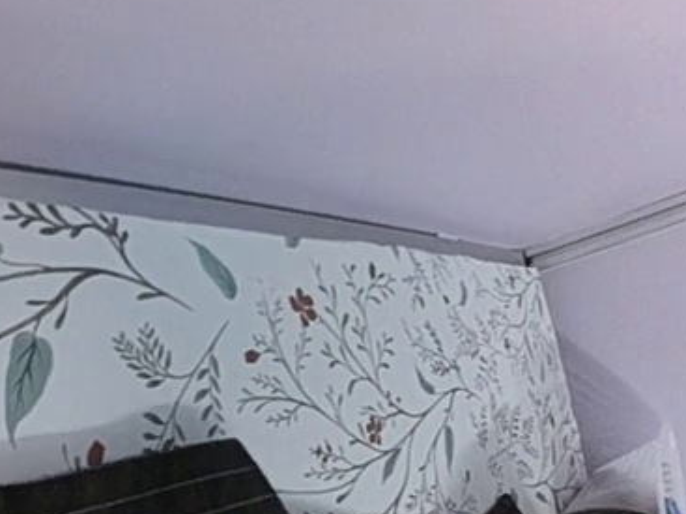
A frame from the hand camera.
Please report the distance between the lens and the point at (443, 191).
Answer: Somewhere near 38.6cm.
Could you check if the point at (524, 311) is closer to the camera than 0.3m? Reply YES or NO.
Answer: NO
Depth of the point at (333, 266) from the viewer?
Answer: Close to 32.9cm.
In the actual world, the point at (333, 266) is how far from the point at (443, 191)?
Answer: It comes to 9.8cm.
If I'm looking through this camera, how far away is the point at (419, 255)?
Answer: Roughly 43.2cm.
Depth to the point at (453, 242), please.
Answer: The depth is 51.5cm.
